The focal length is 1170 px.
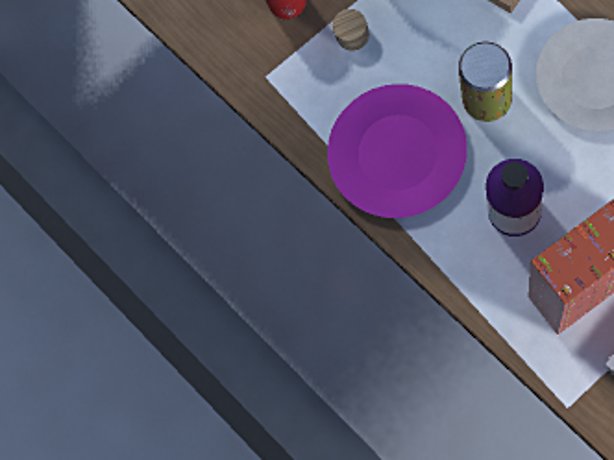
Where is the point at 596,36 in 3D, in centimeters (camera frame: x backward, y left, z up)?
(-150.3, -38.2, 25.5)

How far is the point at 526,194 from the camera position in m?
1.34

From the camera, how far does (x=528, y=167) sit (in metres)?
1.35

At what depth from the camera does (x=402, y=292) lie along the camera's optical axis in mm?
2368

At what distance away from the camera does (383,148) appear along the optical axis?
1523 mm

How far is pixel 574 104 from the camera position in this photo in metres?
1.49

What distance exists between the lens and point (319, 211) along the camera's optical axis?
7.998ft

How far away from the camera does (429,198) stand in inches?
58.56

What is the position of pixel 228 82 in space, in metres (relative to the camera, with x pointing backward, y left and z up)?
(-1.586, 0.106, 0.200)

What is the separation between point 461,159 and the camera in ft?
4.89

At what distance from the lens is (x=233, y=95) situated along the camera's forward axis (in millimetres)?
1581
